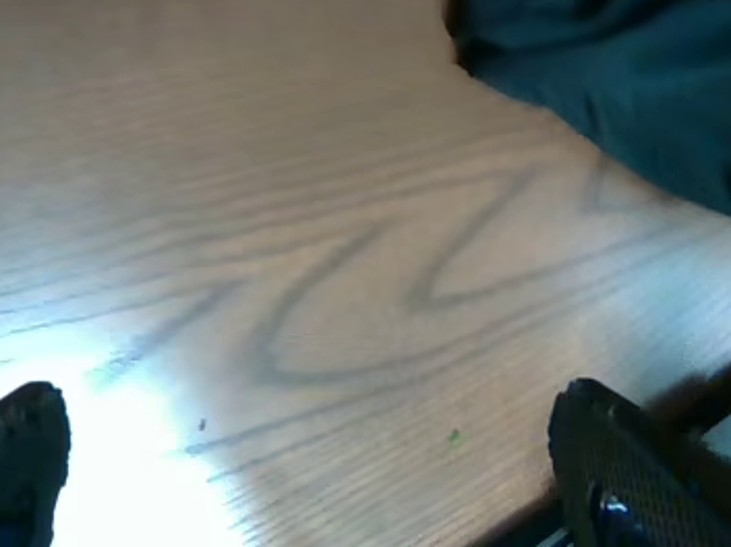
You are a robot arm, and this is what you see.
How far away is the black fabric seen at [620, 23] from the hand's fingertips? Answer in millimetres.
~341 mm
